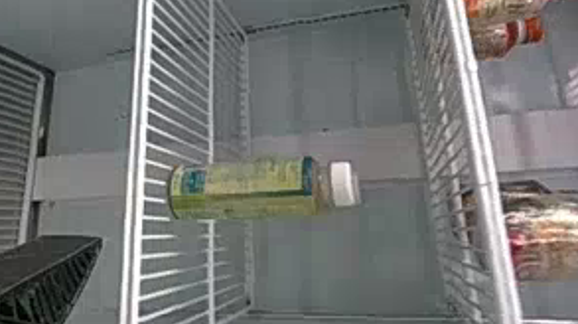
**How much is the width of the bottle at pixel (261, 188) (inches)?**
About 2.2 in, judging by the image.

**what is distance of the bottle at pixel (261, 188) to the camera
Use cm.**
Close to 41.6 cm.

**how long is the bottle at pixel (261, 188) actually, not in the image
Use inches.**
Around 7.6 in long.

